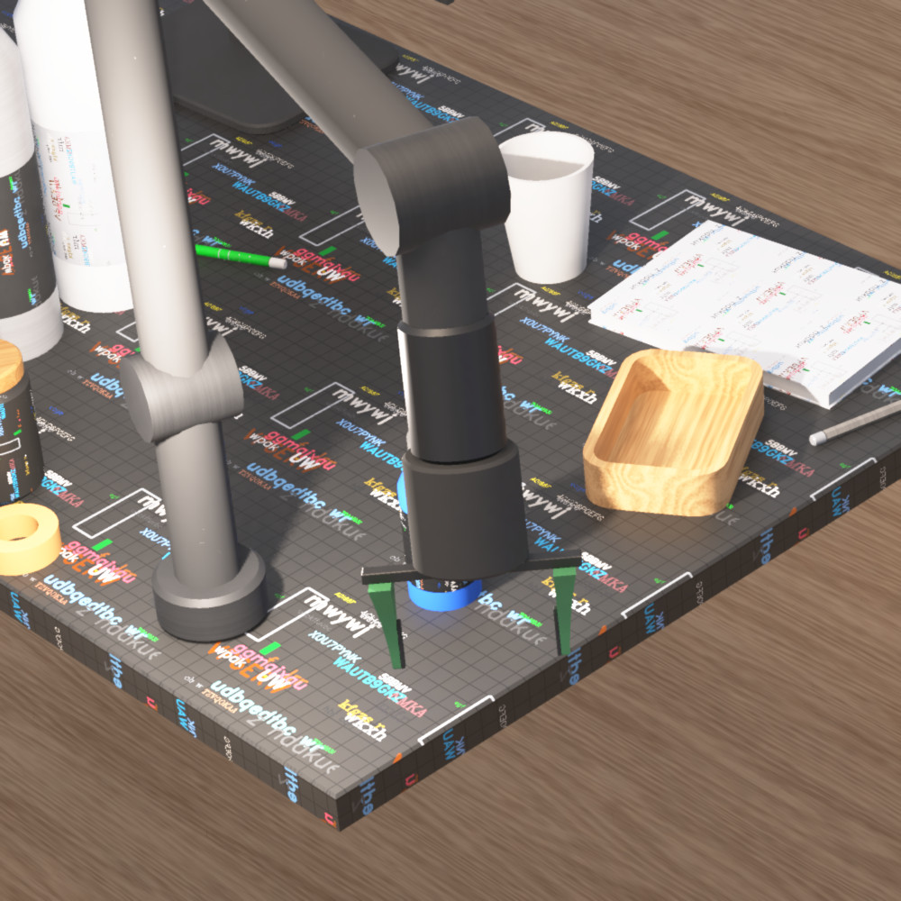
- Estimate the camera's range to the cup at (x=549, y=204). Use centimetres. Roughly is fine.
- 288 cm
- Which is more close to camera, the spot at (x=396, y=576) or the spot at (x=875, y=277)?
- The spot at (x=396, y=576)
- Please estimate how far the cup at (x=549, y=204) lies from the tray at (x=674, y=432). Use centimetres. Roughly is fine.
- 23 cm
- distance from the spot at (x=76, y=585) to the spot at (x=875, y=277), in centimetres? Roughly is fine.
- 64 cm
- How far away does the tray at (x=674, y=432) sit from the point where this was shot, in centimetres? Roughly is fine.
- 274 cm
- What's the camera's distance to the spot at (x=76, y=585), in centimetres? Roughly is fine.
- 265 cm
